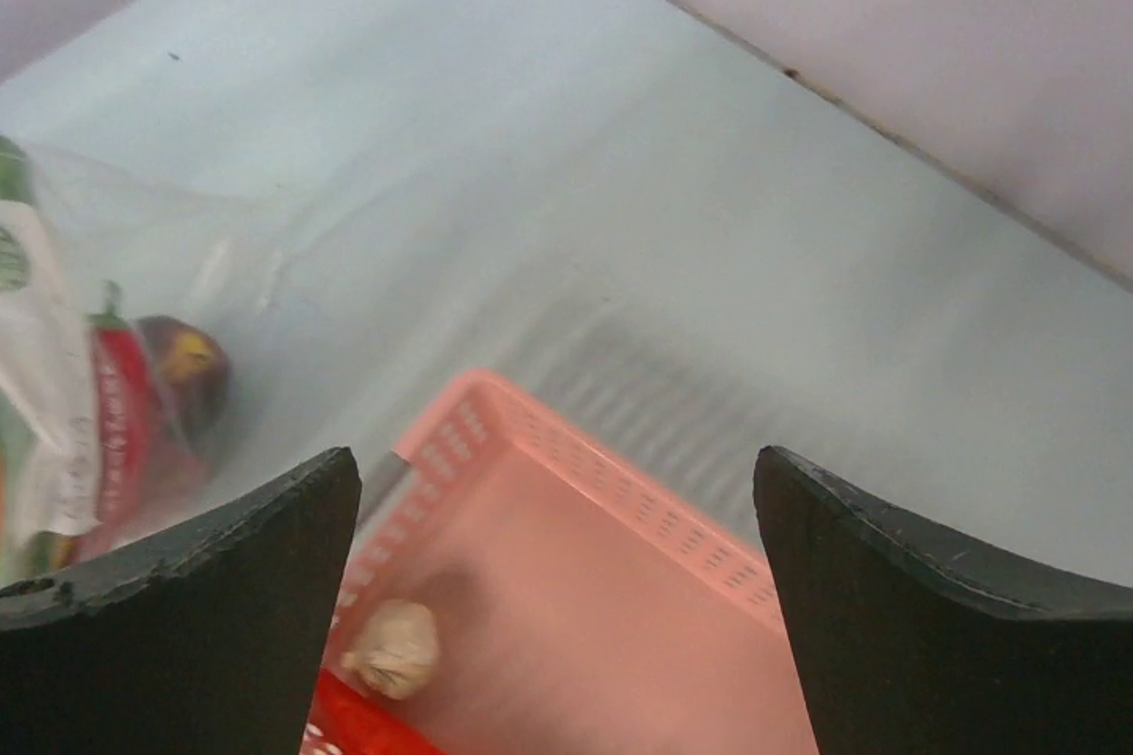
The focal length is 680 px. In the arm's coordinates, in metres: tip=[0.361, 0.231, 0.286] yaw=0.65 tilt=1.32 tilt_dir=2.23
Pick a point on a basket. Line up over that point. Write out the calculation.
Basket: at (600, 598)
Spot straight below the gripper: (578, 605)
Gap right in the image ≈ 0.013 m
Gap up in the image ≈ 0.004 m
Image right, in the arm's axes = (cos(yaw), sin(yaw)) = (cos(0.65), sin(0.65)) = (0.796, 0.605)
Image up, in the arm's axes = (-sin(yaw), cos(yaw)) = (-0.605, 0.796)
Move = gap right × image right + gap up × image up = 0.013 × (0.796, 0.605) + 0.004 × (-0.605, 0.796) = (0.008, 0.011) m
Goal = tip + move = (0.361, 0.231) + (0.008, 0.011) = (0.369, 0.242) m
Distance to move = √(0.008² + 0.011²) = 0.014 m
Lined up before moving (within 0.02 m)? 0.014 < 0.02, so yes
